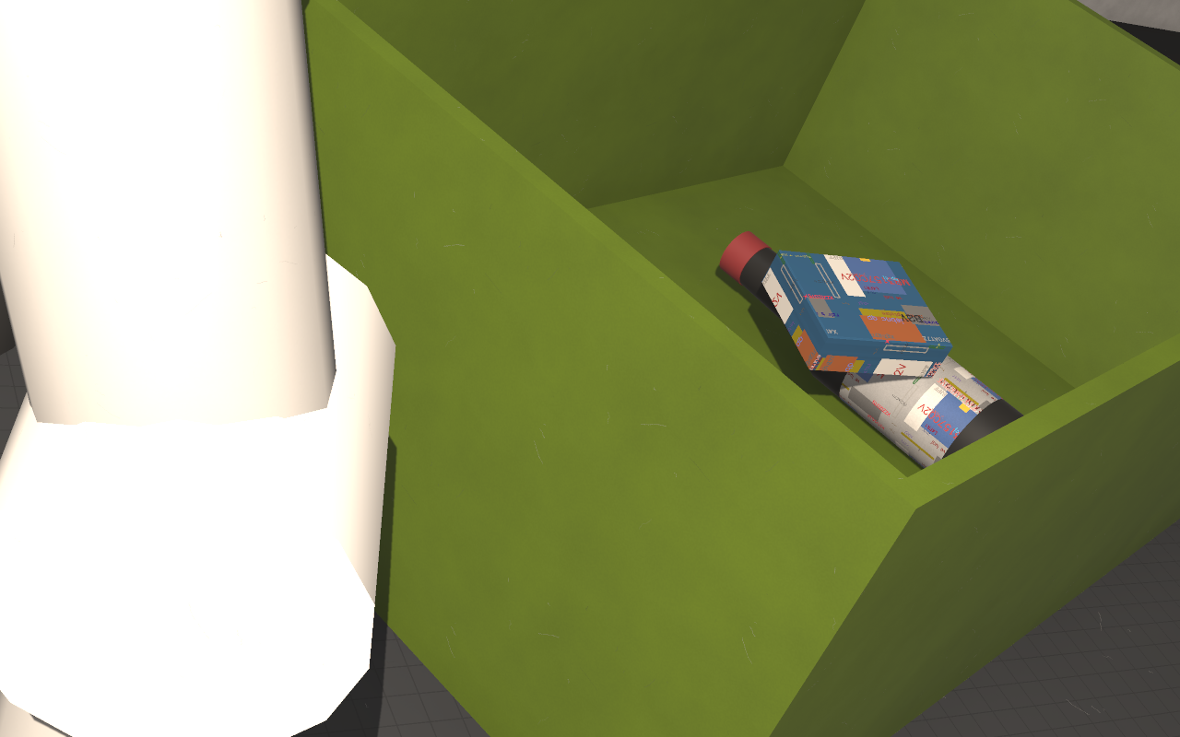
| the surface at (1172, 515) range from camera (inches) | 38.1 |
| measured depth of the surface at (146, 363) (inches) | 14.3 |
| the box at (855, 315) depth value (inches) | 34.6 |
